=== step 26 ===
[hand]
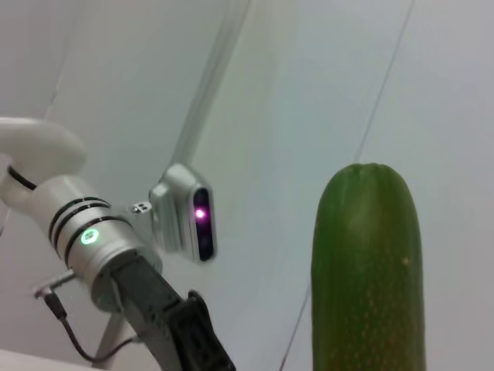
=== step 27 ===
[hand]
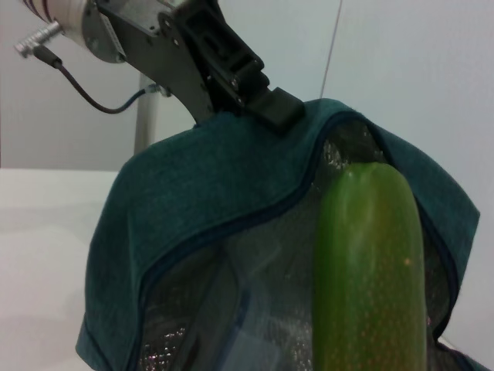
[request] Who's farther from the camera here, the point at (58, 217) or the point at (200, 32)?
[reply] It's the point at (58, 217).
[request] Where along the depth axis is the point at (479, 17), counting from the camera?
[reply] It's 411 millimetres away.
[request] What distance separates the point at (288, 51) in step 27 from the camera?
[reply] 645 millimetres.
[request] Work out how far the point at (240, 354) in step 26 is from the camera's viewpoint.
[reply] Looks like 710 millimetres.
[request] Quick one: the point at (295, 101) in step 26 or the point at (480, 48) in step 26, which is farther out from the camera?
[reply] Farther: the point at (295, 101) in step 26
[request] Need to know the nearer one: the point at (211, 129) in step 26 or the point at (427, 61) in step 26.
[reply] I'd say the point at (427, 61) in step 26.
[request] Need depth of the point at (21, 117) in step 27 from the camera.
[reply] Roughly 1200 millimetres from the viewpoint.
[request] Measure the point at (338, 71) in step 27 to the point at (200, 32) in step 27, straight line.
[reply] About 353 millimetres apart.
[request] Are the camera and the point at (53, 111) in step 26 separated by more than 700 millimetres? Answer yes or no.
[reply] Yes.
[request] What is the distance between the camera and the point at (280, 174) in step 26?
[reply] The point at (280, 174) in step 26 sits about 774 millimetres away.
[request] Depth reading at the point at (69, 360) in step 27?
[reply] About 390 millimetres.
